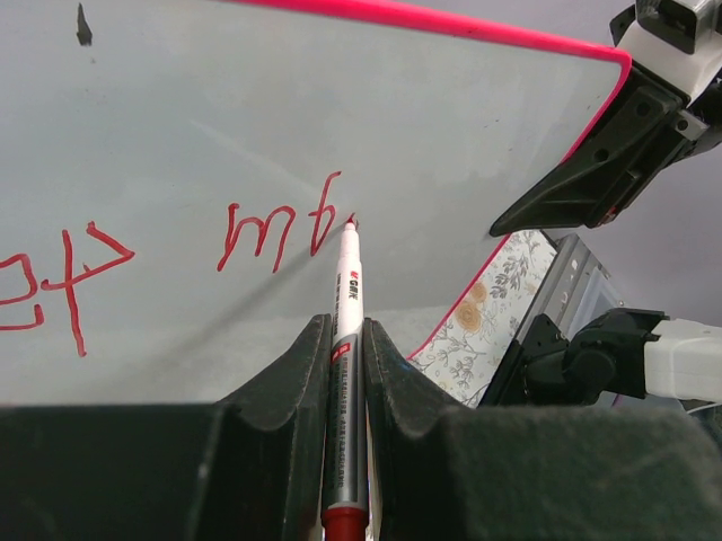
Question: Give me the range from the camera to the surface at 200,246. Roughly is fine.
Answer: 16 cm

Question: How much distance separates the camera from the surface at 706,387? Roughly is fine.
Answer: 36 cm

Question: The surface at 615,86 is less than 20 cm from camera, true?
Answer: no

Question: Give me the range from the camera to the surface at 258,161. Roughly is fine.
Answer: 14 cm

